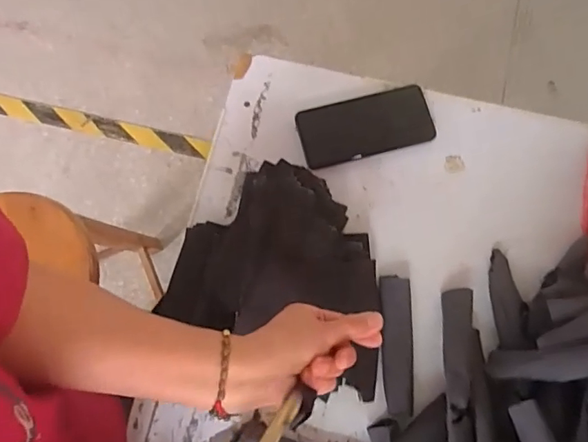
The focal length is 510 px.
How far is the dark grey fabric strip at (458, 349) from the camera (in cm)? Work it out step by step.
Edge pixels: (457, 288), (456, 408)
True size across the view ≈ 12.9 cm
Apparent size = √((457 - 456)² + (408 - 288)²) = 120 px
Distance from the camera = focal length · true size / apparent size = 510 · 12.9 / 120 = 54.8 cm
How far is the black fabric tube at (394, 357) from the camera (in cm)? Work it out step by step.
Edge pixels: (394, 274), (398, 421)
True size across the view ≈ 16.6 cm
Apparent size = √((398 - 394)² + (421 - 274)²) = 147 px
Distance from the camera = focal length · true size / apparent size = 510 · 16.6 / 147 = 57.6 cm
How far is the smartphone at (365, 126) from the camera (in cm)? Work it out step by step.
Edge pixels: (300, 141), (429, 109)
True size across the view ≈ 16.5 cm
Apparent size = √((429 - 300)² + (141 - 109)²) = 133 px
Distance from the camera = focal length · true size / apparent size = 510 · 16.5 / 133 = 63.3 cm
